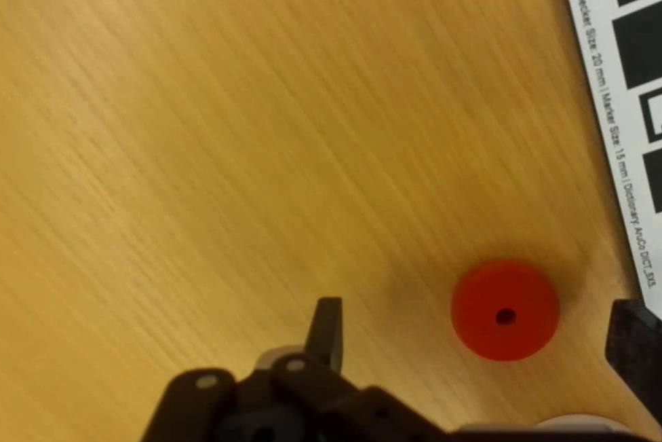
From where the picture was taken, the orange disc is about 17 centimeters away.
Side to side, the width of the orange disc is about 4 centimeters.
